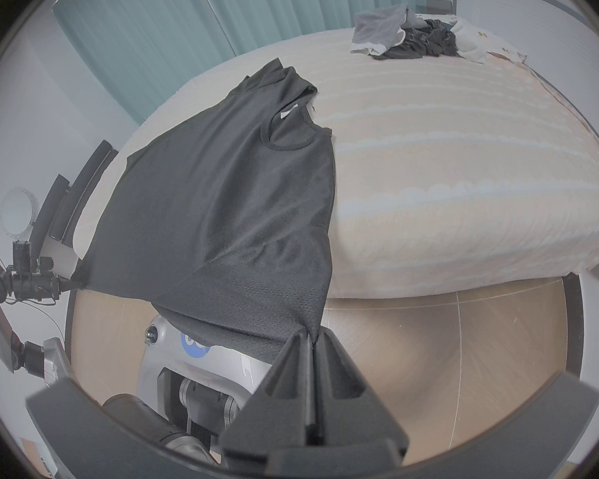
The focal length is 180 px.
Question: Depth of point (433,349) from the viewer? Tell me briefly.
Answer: About 37.9 centimeters.

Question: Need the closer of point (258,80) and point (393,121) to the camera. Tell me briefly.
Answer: The closer one is point (393,121).

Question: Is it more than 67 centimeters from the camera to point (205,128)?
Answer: No

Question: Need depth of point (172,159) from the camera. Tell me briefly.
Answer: Approximately 29.2 centimeters.

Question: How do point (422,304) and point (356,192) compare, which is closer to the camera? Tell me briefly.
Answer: I'd say point (356,192).

